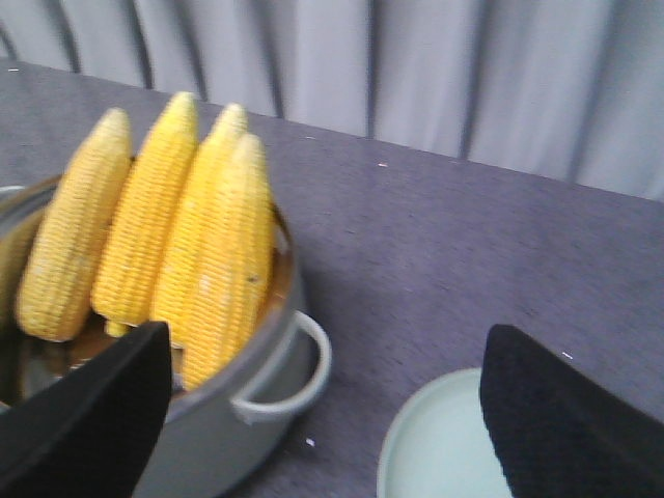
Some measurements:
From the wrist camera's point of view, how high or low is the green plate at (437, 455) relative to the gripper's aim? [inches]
9 inches down
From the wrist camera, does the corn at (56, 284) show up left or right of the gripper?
Left
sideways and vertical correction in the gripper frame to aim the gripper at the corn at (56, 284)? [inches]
8 inches left, 4 inches down
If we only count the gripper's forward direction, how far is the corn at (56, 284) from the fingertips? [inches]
Around 9 inches
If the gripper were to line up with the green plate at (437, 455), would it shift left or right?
Right
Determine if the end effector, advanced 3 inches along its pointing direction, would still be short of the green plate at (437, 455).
Yes
